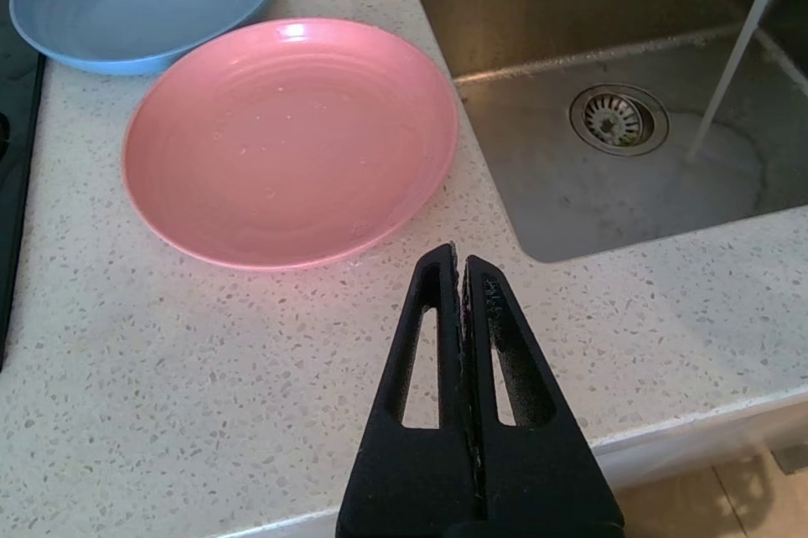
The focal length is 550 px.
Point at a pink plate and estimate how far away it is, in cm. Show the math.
Position in the image: (293, 129)
Opposite edges: (125, 144), (456, 144)
Apparent span = 456 - 125 = 331 px
Real span ≈ 20.5 cm
Distance = focal length · real span / apparent span = 550 · 20.5 / 331 = 34.1 cm
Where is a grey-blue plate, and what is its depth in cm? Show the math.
Position in the image: (115, 27)
Opposite edges: (15, 27), (238, 27)
Apparent span = 238 - 15 = 223 px
Real span ≈ 16.7 cm
Distance = focal length · real span / apparent span = 550 · 16.7 / 223 = 41.2 cm
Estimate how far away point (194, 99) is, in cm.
37.7
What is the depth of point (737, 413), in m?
0.27
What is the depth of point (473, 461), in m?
0.08
